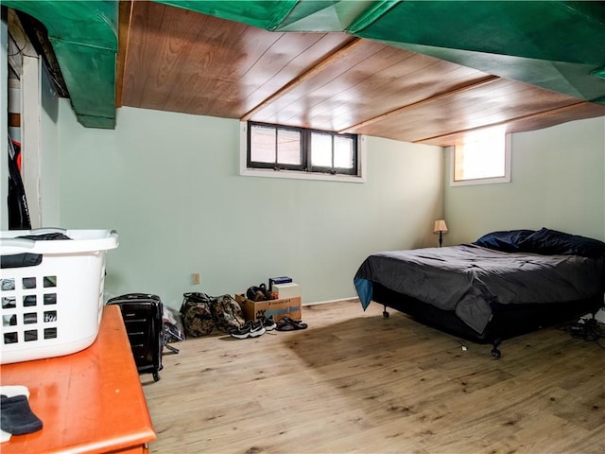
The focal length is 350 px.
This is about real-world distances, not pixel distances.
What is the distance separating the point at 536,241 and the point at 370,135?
92.3 inches

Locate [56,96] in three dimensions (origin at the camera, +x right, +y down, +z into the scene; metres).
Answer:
(-2.15, -1.13, 3.02)

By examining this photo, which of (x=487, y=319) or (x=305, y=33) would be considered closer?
(x=305, y=33)

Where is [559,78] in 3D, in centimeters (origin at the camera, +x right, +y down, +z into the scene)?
(162, -93, 219)

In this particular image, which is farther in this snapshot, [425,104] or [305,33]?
[425,104]

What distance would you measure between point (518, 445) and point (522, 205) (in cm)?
339

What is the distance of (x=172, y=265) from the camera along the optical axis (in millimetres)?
3635

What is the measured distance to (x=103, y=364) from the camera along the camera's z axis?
85cm

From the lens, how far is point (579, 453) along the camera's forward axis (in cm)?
169

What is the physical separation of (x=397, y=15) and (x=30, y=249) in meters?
1.53

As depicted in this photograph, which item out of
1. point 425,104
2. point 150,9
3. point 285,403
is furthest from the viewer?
point 425,104

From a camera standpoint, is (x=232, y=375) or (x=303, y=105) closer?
(x=232, y=375)

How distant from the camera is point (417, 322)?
3.72 metres

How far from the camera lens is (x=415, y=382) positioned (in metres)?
2.39

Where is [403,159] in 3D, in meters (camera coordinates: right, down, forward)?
(1.46, -0.98, 5.03)

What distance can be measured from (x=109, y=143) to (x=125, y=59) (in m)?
1.33

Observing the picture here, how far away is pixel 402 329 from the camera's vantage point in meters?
3.48

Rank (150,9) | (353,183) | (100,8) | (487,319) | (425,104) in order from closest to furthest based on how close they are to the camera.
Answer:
1. (100,8)
2. (150,9)
3. (487,319)
4. (425,104)
5. (353,183)

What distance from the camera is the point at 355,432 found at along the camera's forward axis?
185cm

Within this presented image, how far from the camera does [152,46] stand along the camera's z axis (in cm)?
217

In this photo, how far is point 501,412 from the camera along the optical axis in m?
2.03

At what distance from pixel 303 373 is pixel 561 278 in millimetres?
2400

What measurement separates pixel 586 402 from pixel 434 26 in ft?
7.80
